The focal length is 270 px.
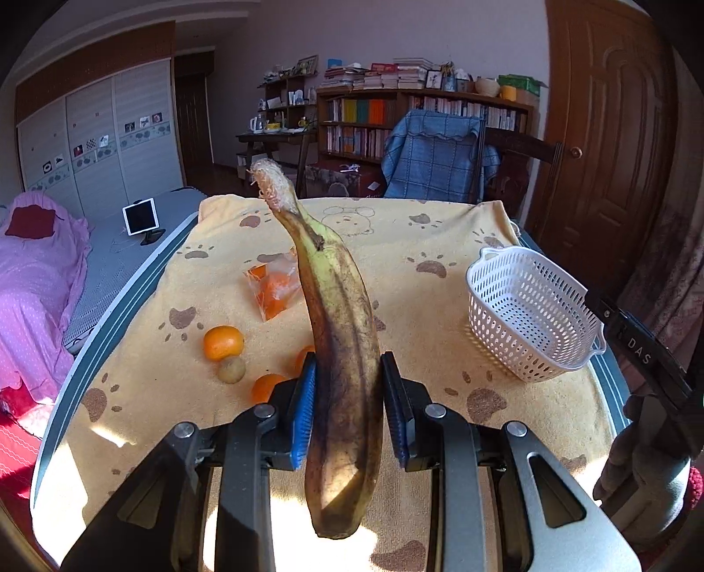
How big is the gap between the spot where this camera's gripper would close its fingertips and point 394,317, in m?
0.197

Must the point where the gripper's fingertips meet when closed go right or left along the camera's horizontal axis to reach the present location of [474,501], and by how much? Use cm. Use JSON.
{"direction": "right", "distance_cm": 2.8}

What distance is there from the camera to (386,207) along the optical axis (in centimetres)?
53.2

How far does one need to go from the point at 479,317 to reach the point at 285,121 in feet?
9.233

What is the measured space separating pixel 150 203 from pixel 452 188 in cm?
157.7

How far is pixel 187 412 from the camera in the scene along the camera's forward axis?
0.214 meters

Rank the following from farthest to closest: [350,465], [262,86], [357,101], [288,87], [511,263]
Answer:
[262,86] > [288,87] > [357,101] > [511,263] > [350,465]

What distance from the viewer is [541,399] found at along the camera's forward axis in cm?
22.3

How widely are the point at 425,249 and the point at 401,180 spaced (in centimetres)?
116.2

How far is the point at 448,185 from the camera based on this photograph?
1261 millimetres

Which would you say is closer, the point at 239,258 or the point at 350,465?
the point at 350,465

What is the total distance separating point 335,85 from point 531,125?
1412mm

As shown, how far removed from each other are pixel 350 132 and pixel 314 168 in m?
0.449

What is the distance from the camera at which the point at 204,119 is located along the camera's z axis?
13.243 ft

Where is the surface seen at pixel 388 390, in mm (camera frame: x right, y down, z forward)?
(14, 36, 93)

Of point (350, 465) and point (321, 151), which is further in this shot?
point (321, 151)

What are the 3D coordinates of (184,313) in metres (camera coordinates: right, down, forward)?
(-0.221, 0.030, 0.314)

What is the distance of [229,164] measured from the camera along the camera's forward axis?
4052 mm

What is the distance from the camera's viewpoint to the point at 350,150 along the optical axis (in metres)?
1.912

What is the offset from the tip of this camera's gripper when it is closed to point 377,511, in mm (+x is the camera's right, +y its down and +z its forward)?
(22, 136, 26)

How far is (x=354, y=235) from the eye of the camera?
0.457 m

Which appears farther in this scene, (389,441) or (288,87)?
(288,87)

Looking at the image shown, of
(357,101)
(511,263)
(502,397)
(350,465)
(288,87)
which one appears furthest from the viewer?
(288,87)

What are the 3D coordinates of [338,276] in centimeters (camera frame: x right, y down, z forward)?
(-0.5, -0.6, 11.2)

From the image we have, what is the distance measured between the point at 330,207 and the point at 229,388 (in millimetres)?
398

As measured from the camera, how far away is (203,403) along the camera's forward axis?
0.735ft

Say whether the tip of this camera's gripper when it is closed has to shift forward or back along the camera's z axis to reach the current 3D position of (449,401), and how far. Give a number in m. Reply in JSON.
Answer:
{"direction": "forward", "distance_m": 0.104}
